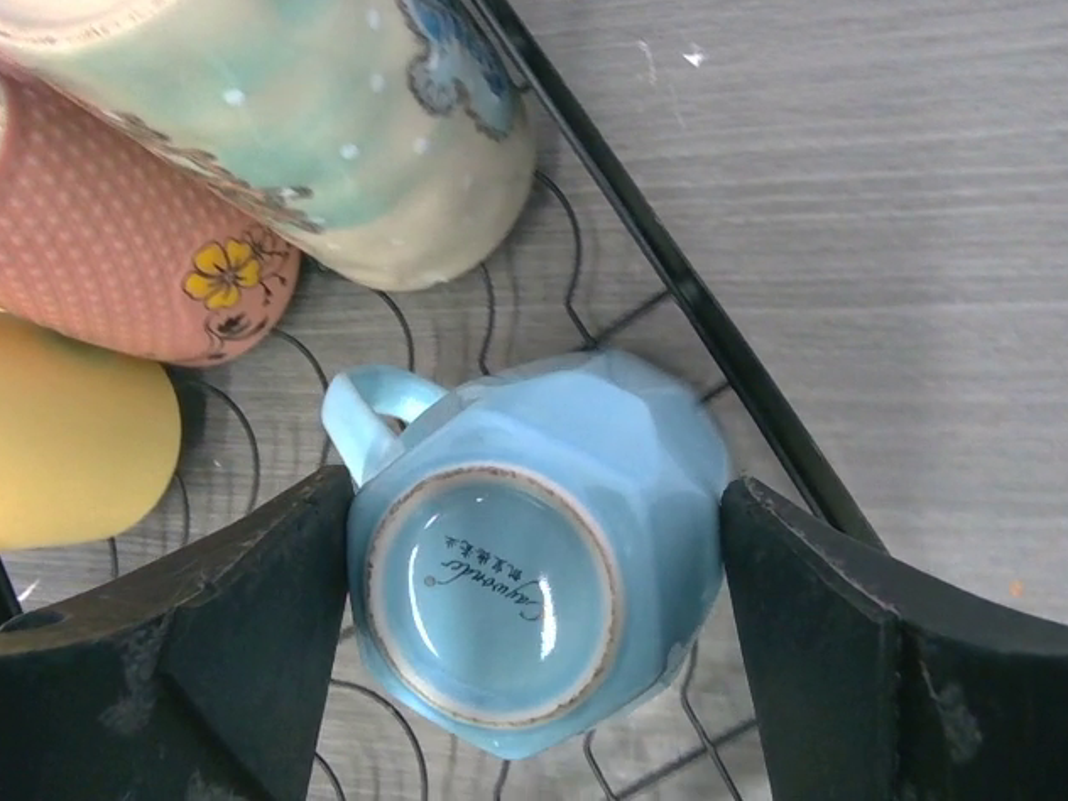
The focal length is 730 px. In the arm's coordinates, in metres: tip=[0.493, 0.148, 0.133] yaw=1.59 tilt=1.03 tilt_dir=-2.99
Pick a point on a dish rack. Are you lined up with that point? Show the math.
Dish rack: pixel (534, 306)
Where the gripper would land if lowered straight down: (539, 492)
Offset right in the picture ≈ -0.028 m
Offset up in the picture ≈ 0.069 m
Picture right, in the arm's axes = (cos(yaw), sin(yaw)) = (cos(1.59), sin(1.59)) = (-0.019, 1.000)
Picture up, in the arm's axes = (-sin(yaw), cos(yaw)) = (-1.000, -0.019)
Move = offset right × picture right + offset up × picture up = -0.028 × (-0.019, 1.000) + 0.069 × (-1.000, -0.019) = (-0.068, -0.029) m
Target = tip + move = (0.493, 0.148) + (-0.068, -0.029) = (0.425, 0.119) m
Length of the move = √((-0.068)² + (-0.029)²) = 0.074 m
Lined up (within 0.02 m)? 0.074 ≥ 0.02, so no
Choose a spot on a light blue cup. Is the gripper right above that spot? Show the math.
Light blue cup: pixel (534, 551)
Where the gripper would land if lowered straight down: (539, 492)
Offset right in the picture ≈ 0.006 m
Offset up in the picture ≈ -0.010 m
Picture right, in the arm's axes = (cos(yaw), sin(yaw)) = (cos(1.59), sin(1.59)) = (-0.019, 1.000)
Picture up, in the arm's axes = (-sin(yaw), cos(yaw)) = (-1.000, -0.019)
Move = offset right × picture right + offset up × picture up = 0.006 × (-0.019, 1.000) + (-0.010) × (-1.000, -0.019) = (0.010, 0.006) m
Target = tip + move = (0.493, 0.148) + (0.010, 0.006) = (0.503, 0.154) m
Length of the move = √(0.010² + 0.006²) = 0.012 m
Lined up (within 0.02 m)? 0.012 < 0.02, so yes
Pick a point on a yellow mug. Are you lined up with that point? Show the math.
Yellow mug: pixel (12, 425)
Where the gripper would land if lowered straight down: (539, 492)
Offset right in the picture ≈ -0.164 m
Offset up in the picture ≈ 0.020 m
Picture right, in the arm's axes = (cos(yaw), sin(yaw)) = (cos(1.59), sin(1.59)) = (-0.019, 1.000)
Picture up, in the arm's axes = (-sin(yaw), cos(yaw)) = (-1.000, -0.019)
Move = offset right × picture right + offset up × picture up = -0.164 × (-0.019, 1.000) + 0.020 × (-1.000, -0.019) = (-0.017, -0.164) m
Target = tip + move = (0.493, 0.148) + (-0.017, -0.164) = (0.476, -0.016) m
Length of the move = √((-0.017)² + (-0.164)²) = 0.165 m
Lined up (within 0.02 m)? 0.165 ≥ 0.02, so no
